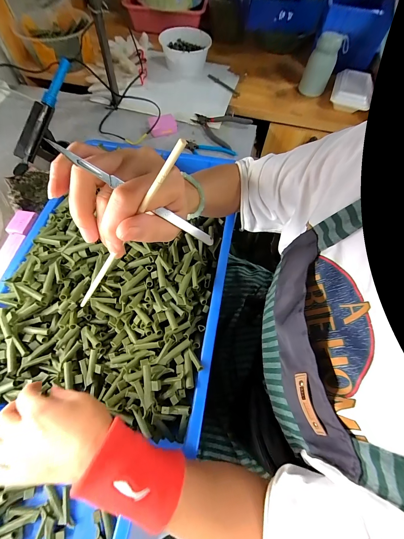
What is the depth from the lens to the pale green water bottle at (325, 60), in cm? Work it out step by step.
Opposite edges: (334, 32), (307, 97)
Real span parallel to the image plane ≈ 21.6 cm
Apparent span = √((334 − 307)² + (97 − 32)²) = 70 px
Focal length ≈ 230 px
Distance from the camera = focal length × real span / apparent span = 230 × 21.6 / 70 = 71.0 cm
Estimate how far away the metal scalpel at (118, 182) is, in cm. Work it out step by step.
Opposite edges: (45, 140), (212, 244)
Real span parallel to the image plane ≈ 15.4 cm
Apparent span = √((212 − 45)² + (244 − 140)²) = 197 px
Distance from the camera = focal length × real span / apparent span = 230 × 15.4 / 197 = 18.0 cm
